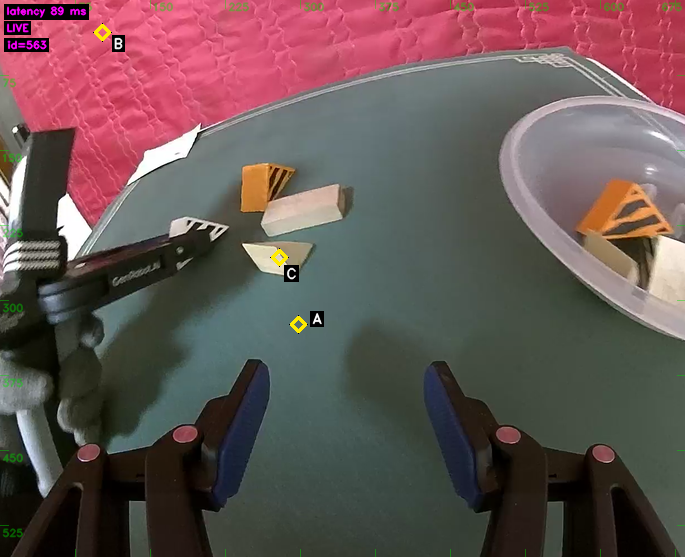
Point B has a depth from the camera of 42 centimetres.
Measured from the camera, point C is 21 centimetres away.
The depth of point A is 19 centimetres.
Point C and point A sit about 5 centimetres from each other.
